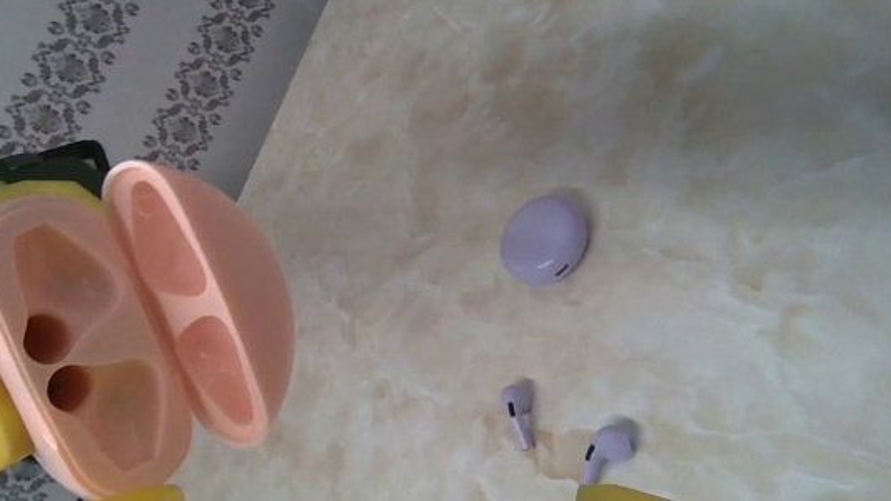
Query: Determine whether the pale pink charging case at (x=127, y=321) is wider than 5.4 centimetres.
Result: No
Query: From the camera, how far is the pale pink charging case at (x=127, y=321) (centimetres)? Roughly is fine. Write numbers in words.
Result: Ten centimetres
